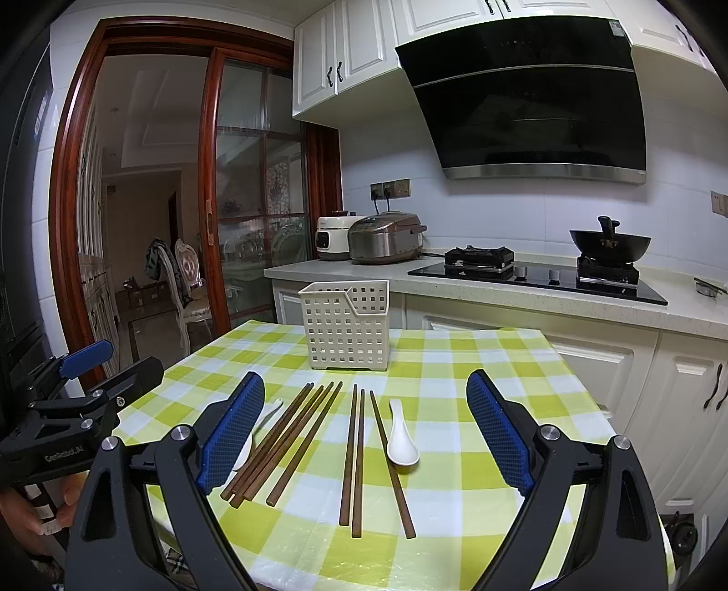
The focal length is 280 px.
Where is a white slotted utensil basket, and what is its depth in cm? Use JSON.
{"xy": [345, 314], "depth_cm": 46.5}
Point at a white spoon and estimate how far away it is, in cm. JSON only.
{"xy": [403, 452], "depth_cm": 27.5}
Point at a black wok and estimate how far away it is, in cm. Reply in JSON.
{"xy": [597, 247], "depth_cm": 59.5}
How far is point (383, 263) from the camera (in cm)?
115.2
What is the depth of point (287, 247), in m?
1.608
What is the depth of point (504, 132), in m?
0.834
